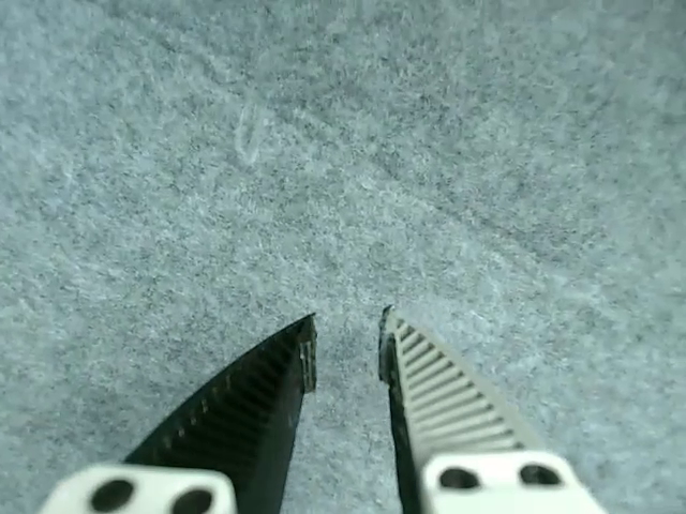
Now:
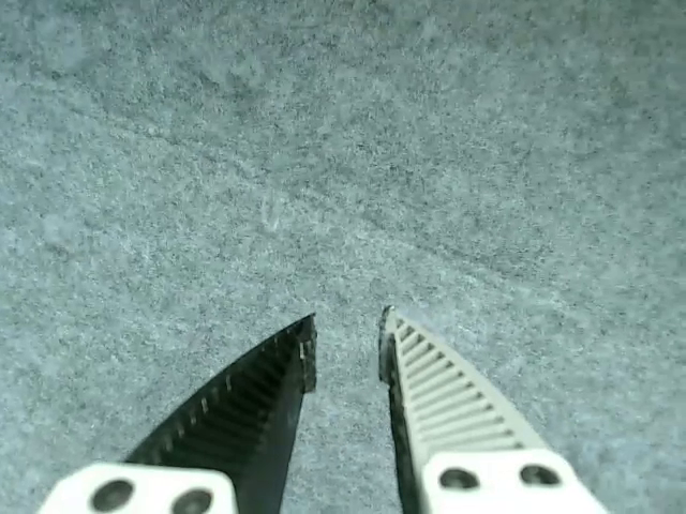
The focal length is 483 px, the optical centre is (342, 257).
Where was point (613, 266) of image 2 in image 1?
[672, 263]
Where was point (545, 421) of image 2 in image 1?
[549, 427]
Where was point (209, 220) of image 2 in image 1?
[161, 135]
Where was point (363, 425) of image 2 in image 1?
[337, 411]
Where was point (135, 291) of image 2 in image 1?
[53, 220]
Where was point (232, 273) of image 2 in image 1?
[188, 212]
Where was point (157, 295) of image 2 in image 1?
[83, 228]
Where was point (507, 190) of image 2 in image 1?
[568, 149]
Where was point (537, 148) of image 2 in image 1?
[619, 98]
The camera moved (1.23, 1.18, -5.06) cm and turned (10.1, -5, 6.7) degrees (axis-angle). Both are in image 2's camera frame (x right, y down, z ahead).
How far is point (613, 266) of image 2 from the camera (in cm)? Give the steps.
Same point in image 1: (672, 263)
Lens distortion: small
With the camera's turn undone = (672, 263) rotated by (-10.1, 5, -6.7) degrees = (746, 308)
Shift in x = 746 - 613 = 133 px
Pixels from centre = 746 - 342 = 404 px
Depth = (focal length * move right - pixels from centre * move ahead) / shift = (483 * 1.23 - 404 * (-5.06)) / 133 = (594.09 - (-2044.24)) / 133 = 2638.33 / 133 = 19.8 cm
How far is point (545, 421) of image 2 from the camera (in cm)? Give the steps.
Same point in image 1: (549, 427)
Lens distortion: small
With the camera's turn undone = (549, 427) rotated by (-10.1, 5, -6.7) degrees = (647, 509)
Shift in x = 647 - 545 = 102 px
Pixels from centre = 647 - 342 = 305 px
Depth = (focal length * move right - pixels from centre * move ahead) / shift = (483 * 1.23 - 305 * (-5.06)) / 102 = (594.09 - (-1543.3)) / 102 = 2137.39 / 102 = 21.0 cm
